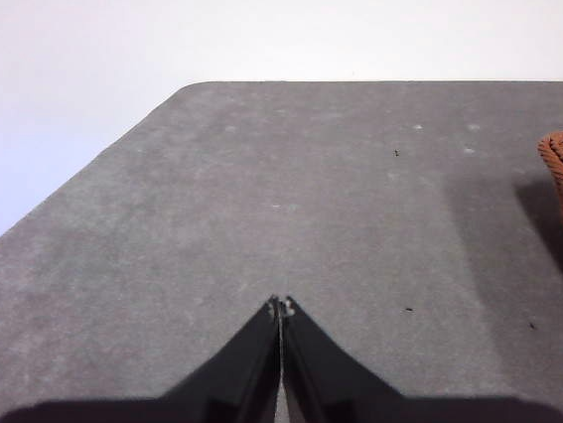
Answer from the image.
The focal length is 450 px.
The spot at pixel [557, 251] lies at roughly 13 inches from the camera.
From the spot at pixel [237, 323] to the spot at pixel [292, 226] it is 5 inches.
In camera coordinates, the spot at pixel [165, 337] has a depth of 11 inches.
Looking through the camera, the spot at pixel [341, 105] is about 26 inches away.
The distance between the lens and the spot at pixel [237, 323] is 12 inches.
